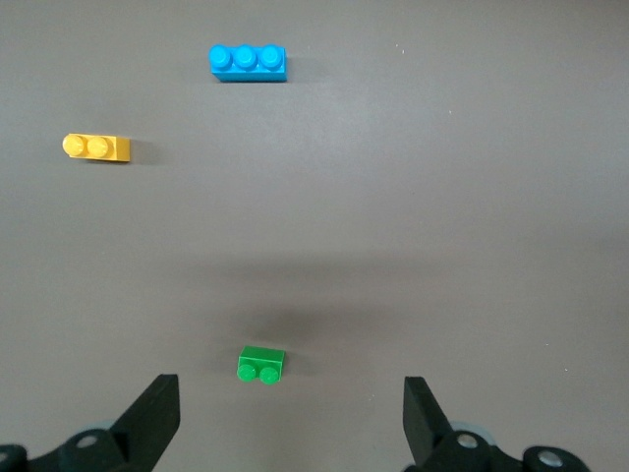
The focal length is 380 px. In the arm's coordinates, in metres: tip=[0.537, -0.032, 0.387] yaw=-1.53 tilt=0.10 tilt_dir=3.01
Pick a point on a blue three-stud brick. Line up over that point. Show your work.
Blue three-stud brick: at (248, 63)
Going straight down, the gripper lands at: (315, 232)
Error right in the image ≈ -0.076 m
Error up in the image ≈ 0.220 m
Image right, in the arm's axes = (cos(yaw), sin(yaw)) = (cos(-1.53), sin(-1.53)) = (0.041, -0.999)
Image up, in the arm's axes = (-sin(yaw), cos(yaw)) = (0.999, 0.041)
Move = error right × image right + error up × image up = -0.076 × (0.041, -0.999) + 0.220 × (0.999, 0.041) = (0.217, 0.085) m
New position = tip + move = (0.537, -0.032) + (0.217, 0.085) = (0.754, 0.053) m
Distance to move = √(0.217² + 0.085²) = 0.233 m
Already lined up (within 0.02 m)? 0.233 ≥ 0.02, so no
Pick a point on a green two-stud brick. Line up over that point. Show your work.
Green two-stud brick: at (261, 365)
Going straight down, the gripper lands at: (315, 232)
Error right in the image ≈ -0.077 m
Error up in the image ≈ -0.180 m
Image right, in the arm's axes = (cos(yaw), sin(yaw)) = (cos(-1.53), sin(-1.53)) = (0.041, -0.999)
Image up, in the arm's axes = (-sin(yaw), cos(yaw)) = (0.999, 0.041)
Move = error right × image right + error up × image up = -0.077 × (0.041, -0.999) + (-0.180) × (0.999, 0.041) = (-0.183, 0.070) m
New position = tip + move = (0.537, -0.032) + (-0.183, 0.070) = (0.354, 0.038) m
Distance to move = √((-0.183)² + 0.070²) = 0.196 m
Already lined up (within 0.02 m)? 0.196 ≥ 0.02, so no
